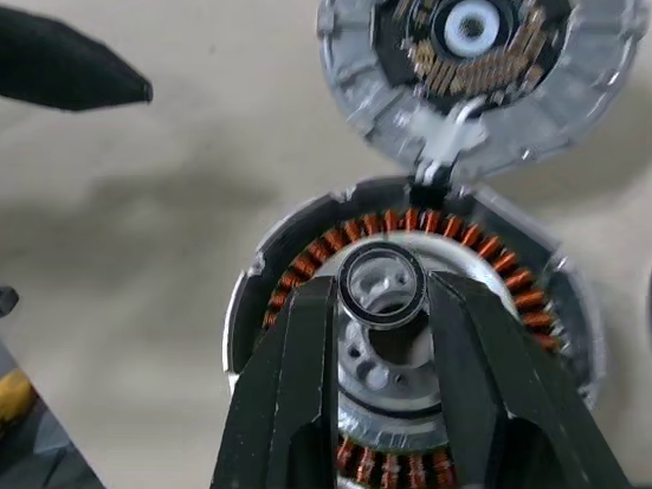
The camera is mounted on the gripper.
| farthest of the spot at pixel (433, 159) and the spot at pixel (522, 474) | the spot at pixel (433, 159) |
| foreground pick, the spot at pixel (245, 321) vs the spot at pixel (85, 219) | the spot at pixel (245, 321) |
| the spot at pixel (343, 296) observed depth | 10.6 cm |
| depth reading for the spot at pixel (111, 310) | 17.3 cm |
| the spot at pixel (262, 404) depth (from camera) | 6.3 cm |
